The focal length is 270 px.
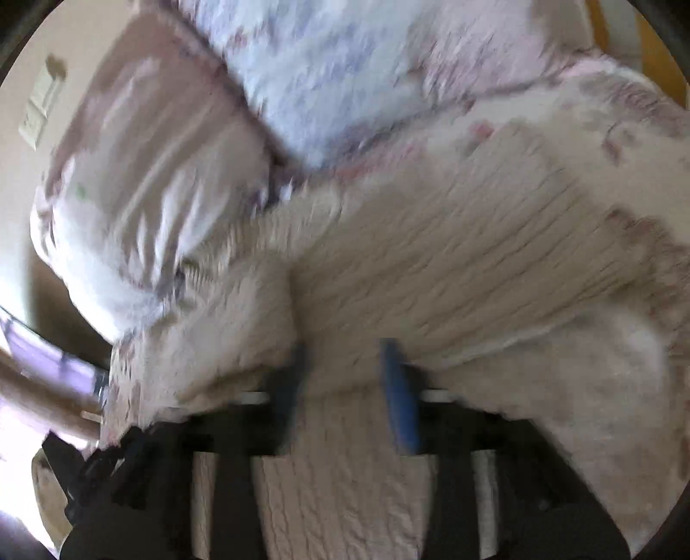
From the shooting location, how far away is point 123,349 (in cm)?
39.0

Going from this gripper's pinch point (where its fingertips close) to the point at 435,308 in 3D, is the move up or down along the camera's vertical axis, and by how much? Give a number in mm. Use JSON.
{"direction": "up", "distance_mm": 21}

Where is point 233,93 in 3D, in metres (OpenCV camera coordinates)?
(-0.122, -0.204, 0.218)

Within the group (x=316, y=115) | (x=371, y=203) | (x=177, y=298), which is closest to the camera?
(x=371, y=203)

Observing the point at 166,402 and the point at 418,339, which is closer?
the point at 418,339

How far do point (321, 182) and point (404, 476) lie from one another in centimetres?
23.2

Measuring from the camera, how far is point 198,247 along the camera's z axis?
0.264m

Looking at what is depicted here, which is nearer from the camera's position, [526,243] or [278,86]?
[526,243]

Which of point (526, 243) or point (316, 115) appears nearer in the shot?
point (526, 243)

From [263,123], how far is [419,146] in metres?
0.165

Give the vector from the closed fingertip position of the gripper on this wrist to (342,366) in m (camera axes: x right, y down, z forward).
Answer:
(-0.002, 0.013, 0.014)

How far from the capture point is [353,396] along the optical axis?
13.0 centimetres

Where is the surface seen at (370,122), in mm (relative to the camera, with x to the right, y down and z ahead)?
(26, -158, 233)

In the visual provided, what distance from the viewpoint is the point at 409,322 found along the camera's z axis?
13.7cm

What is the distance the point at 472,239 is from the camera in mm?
140

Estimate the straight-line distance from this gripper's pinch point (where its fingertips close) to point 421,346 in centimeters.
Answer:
3.8

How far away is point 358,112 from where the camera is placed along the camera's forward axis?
0.221 meters

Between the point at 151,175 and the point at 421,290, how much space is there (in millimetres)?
289

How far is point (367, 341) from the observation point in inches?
5.67

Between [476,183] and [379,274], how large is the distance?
94mm

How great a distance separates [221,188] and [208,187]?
0.015 metres

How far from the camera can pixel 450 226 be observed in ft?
0.494

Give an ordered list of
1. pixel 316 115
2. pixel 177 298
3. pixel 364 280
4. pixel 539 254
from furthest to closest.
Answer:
pixel 177 298, pixel 316 115, pixel 364 280, pixel 539 254

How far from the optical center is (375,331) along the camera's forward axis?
145 mm

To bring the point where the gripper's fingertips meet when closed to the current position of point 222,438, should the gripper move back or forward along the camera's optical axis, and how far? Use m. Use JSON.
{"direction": "back", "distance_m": 0.070}

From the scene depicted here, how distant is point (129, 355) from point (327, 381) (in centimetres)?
45.8

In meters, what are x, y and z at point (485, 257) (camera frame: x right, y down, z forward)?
(0.078, -0.011, 0.131)
